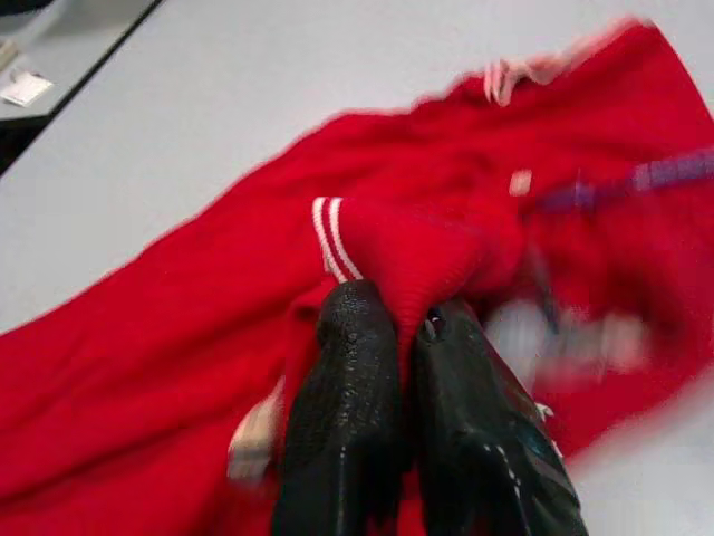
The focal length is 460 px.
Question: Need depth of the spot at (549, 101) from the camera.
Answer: 29.1 centimetres

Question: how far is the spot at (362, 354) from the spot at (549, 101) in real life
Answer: 28.7 centimetres

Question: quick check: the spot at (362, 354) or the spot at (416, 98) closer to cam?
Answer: the spot at (362, 354)

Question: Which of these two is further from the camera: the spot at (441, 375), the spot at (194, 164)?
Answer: the spot at (194, 164)

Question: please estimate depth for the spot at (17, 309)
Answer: 36.2 centimetres

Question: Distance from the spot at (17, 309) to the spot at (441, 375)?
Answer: 42.1 centimetres

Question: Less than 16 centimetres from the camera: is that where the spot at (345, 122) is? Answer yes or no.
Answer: no

